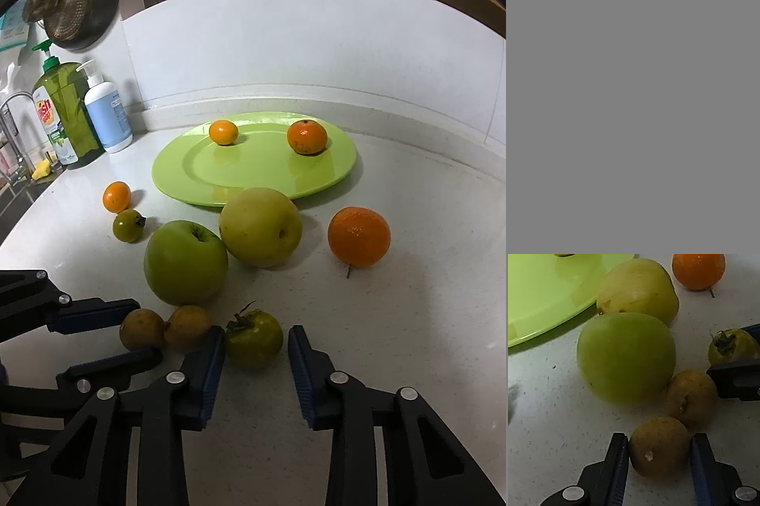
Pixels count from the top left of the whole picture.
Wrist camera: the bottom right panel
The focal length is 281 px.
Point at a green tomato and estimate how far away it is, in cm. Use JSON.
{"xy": [732, 346], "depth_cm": 13.8}
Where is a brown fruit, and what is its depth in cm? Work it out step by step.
Pixel: (658, 446)
Endpoints: (660, 416), (660, 478)
Span in pixels = 478 - 416 = 62 px
Real span ≈ 2.6 cm
Depth = focal length * real span / span in pixels = 281 * 2.6 / 62 = 11.8 cm
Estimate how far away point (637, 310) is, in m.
0.152
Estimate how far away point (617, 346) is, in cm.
12.0
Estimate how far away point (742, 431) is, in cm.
13.6
